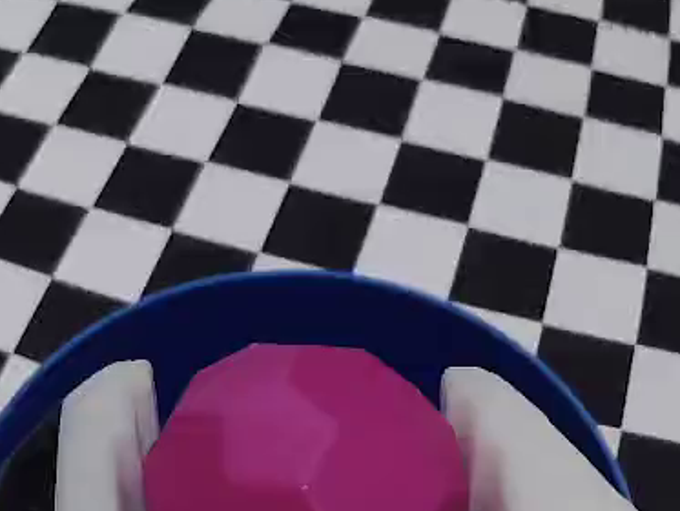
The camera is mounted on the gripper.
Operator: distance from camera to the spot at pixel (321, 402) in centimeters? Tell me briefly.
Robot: The camera is 9.8 cm from the spot at pixel (321, 402).
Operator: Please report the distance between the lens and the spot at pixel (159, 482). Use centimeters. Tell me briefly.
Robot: It's about 10.1 cm away.
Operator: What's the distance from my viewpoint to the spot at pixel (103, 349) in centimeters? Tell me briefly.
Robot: Roughly 16.0 cm.
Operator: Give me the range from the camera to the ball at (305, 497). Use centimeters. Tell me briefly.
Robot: Close to 9.0 cm.
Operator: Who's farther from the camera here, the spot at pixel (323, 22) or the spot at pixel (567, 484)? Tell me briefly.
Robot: The spot at pixel (323, 22) is the more distant one.
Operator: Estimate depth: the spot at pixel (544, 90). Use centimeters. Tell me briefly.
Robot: About 24.3 cm from the camera.
